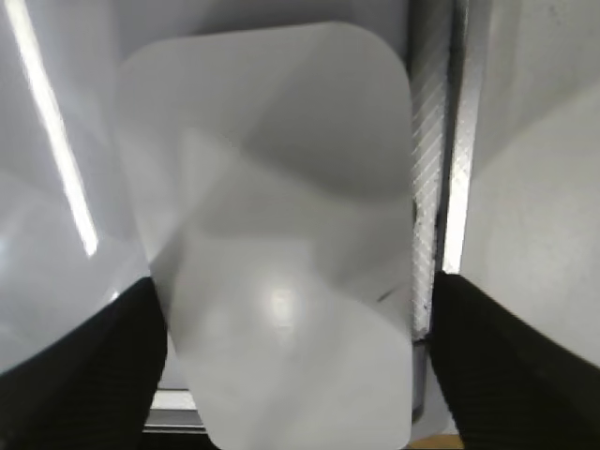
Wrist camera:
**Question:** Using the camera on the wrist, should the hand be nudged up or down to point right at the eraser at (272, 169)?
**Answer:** up

